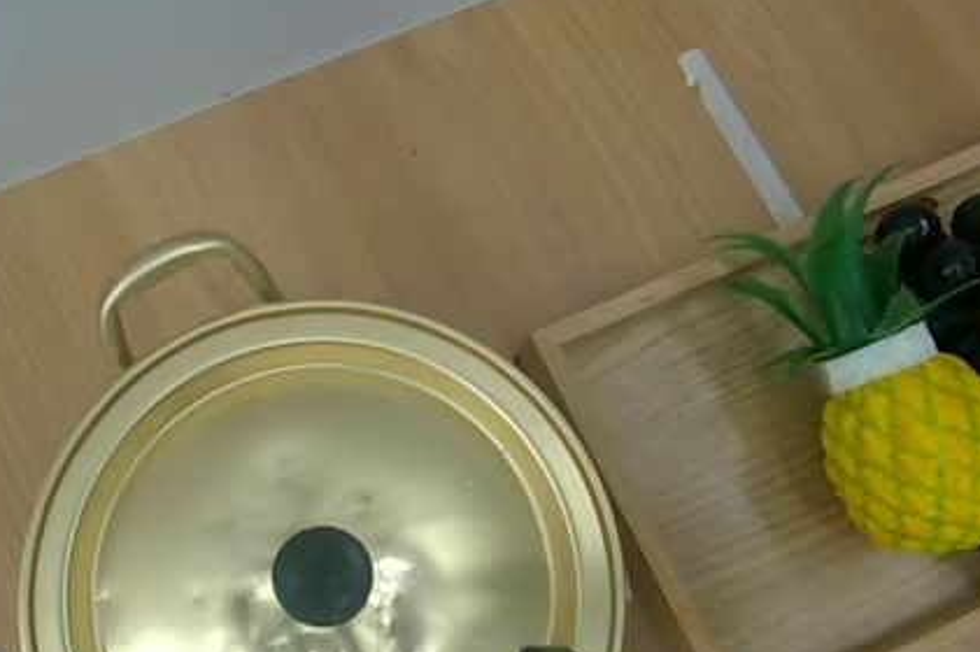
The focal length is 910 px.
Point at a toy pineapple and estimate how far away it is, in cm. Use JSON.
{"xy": [929, 452], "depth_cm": 28.3}
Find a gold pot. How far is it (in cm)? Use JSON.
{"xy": [313, 522], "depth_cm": 26.0}
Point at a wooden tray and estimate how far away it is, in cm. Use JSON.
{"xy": [785, 611], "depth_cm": 32.7}
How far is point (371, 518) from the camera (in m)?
0.262
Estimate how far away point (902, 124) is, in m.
0.381
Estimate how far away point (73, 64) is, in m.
0.319
